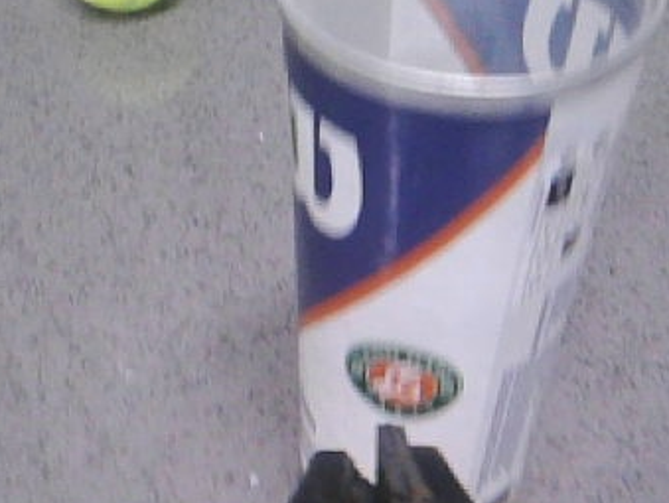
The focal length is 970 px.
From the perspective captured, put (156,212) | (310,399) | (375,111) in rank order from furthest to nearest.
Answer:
(156,212) > (310,399) > (375,111)

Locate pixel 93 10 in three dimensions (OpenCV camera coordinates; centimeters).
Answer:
(-12.7, -12.7, 52.7)

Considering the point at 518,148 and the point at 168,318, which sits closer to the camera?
the point at 518,148

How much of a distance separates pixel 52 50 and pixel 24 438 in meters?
0.229

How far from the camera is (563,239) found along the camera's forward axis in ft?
0.687

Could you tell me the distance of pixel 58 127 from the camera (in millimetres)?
465

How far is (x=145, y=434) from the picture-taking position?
355 millimetres

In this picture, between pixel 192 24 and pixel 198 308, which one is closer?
pixel 198 308

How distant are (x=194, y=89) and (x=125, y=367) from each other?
0.545 feet

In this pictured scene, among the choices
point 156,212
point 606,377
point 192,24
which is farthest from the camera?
point 192,24

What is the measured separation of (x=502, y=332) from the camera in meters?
0.223

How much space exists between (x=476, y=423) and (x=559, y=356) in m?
0.135

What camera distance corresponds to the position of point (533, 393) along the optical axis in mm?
261

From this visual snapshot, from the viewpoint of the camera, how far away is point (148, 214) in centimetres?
42.8

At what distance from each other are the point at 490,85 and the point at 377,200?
0.035 meters

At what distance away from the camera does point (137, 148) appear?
17.95 inches

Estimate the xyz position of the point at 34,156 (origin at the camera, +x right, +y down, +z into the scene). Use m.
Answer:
(-0.137, -0.043, 0.452)

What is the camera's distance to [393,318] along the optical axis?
0.717 ft

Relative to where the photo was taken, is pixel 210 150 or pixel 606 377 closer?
pixel 606 377

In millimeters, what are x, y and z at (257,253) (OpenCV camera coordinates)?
(-33, 1, 412)

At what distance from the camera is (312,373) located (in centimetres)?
25.3

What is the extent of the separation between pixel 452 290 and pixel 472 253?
12 mm

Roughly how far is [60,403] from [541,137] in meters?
0.244
